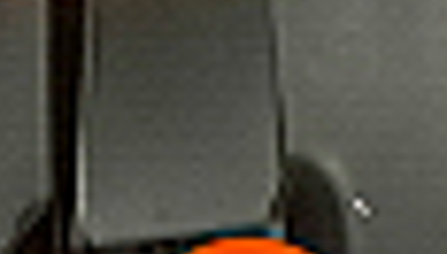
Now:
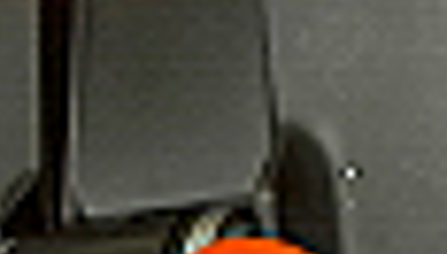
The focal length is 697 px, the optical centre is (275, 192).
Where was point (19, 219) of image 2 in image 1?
[28, 249]
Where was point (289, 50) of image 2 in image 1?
[297, 81]
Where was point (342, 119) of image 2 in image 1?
[352, 151]
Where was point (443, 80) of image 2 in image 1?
out of view
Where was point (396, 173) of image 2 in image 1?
[407, 206]
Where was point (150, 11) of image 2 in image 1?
[158, 39]
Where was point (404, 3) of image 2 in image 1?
[413, 35]
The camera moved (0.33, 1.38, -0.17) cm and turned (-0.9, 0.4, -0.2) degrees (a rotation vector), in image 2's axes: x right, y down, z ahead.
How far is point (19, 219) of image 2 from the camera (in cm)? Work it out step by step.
Match in image 1: (28, 249)
Lens distortion: small
Without the rotation = (28, 249) rotated by (0.9, -0.4, 0.2) degrees = (23, 237)
Parallax in y = 237 - 219 = 18 px
Pixels from centre = 237 - 192 = 45 px
Depth = (focal length * move down - pixels from centre * move ahead) / parallax = (697 * 1.38 - 45 * (-0.17)) / 18 = (961.86 - (-7.65)) / 18 = 969.51 / 18 = 53.9 cm
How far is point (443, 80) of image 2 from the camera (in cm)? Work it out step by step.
Match in image 1: out of view, so can't triangulate
Estimated depth: about 41.8 cm
